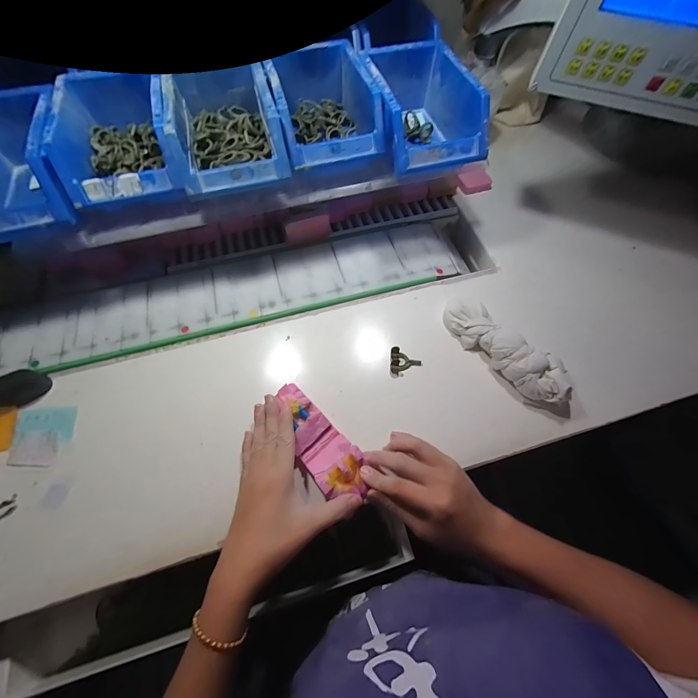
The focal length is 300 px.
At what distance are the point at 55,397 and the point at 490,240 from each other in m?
0.724

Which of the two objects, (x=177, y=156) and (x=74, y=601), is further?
(x=74, y=601)

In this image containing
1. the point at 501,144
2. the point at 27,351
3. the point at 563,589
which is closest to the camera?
the point at 563,589

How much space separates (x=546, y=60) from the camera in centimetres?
35.9

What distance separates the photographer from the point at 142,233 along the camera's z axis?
0.374 meters

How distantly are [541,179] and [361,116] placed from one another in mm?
384

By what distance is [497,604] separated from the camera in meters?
0.242

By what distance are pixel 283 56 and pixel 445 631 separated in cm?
65.3

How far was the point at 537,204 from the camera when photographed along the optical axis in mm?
551

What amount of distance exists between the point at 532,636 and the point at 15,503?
51.2 centimetres

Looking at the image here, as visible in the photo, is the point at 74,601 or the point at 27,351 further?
the point at 27,351

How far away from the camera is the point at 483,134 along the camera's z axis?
372 millimetres

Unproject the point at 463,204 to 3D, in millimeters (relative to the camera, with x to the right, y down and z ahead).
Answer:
(207, -261, 542)

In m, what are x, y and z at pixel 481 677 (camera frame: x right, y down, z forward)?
(0.085, 0.211, 0.193)

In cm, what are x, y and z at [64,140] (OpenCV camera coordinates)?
(-31.3, -22.9, 33.0)

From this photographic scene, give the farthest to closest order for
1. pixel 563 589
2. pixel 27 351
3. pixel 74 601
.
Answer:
pixel 27 351, pixel 74 601, pixel 563 589

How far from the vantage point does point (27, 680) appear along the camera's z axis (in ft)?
1.058

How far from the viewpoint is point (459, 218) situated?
540mm

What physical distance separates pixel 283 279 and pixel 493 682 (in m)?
0.454

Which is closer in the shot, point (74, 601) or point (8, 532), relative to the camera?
point (8, 532)

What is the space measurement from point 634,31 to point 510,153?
28.8 cm

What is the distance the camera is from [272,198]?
0.392 metres

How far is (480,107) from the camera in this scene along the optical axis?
36.6 cm
